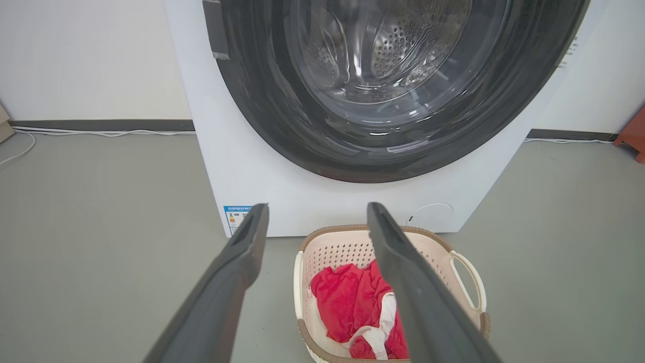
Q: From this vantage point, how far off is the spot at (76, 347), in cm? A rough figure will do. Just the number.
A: 41
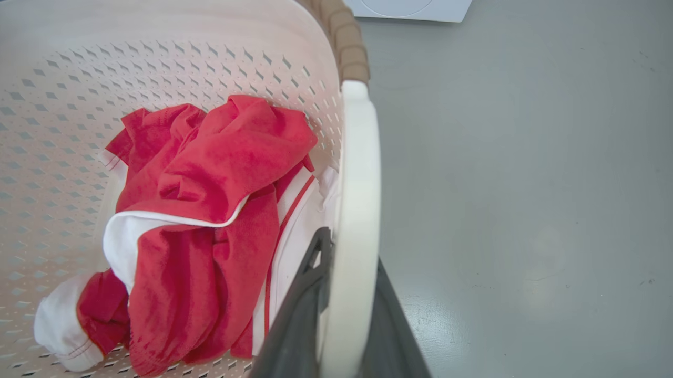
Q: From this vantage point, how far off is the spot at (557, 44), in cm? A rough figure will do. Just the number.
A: 21
